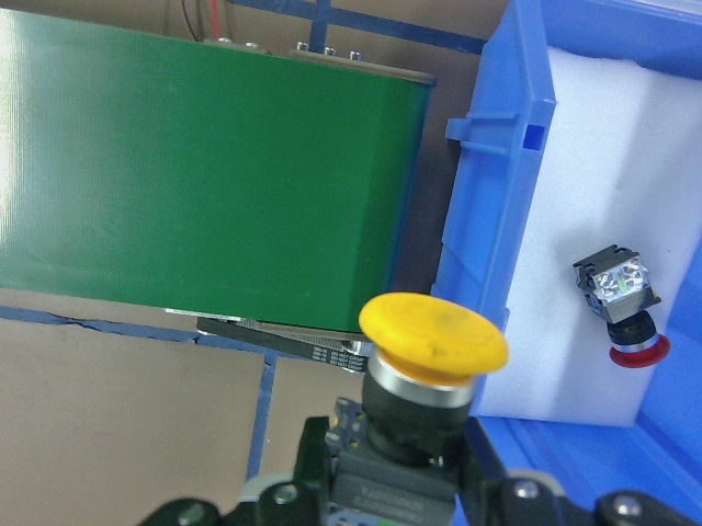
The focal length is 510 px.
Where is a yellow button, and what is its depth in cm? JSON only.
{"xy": [434, 340], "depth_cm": 14.5}
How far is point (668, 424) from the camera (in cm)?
36.2
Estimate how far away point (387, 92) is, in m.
0.276
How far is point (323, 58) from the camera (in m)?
0.270
